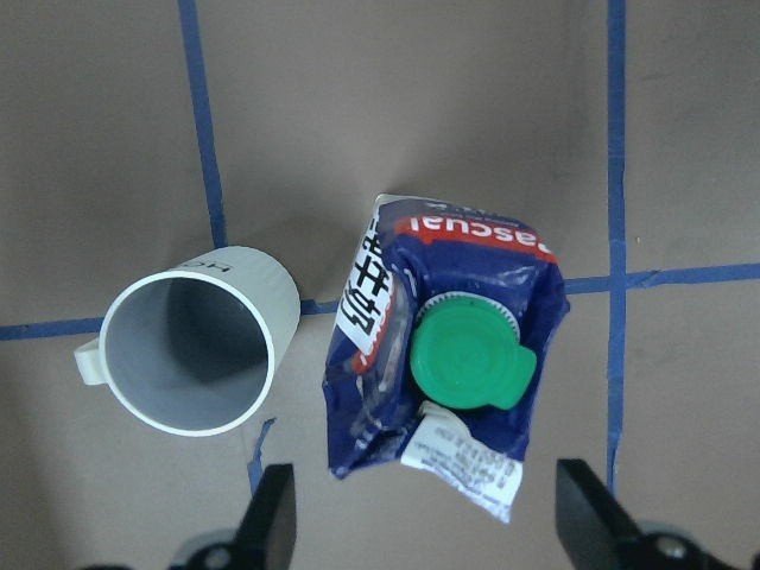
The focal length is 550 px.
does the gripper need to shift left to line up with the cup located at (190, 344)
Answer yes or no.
Yes.
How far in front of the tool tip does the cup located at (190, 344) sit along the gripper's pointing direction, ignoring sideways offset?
18.8cm forward.
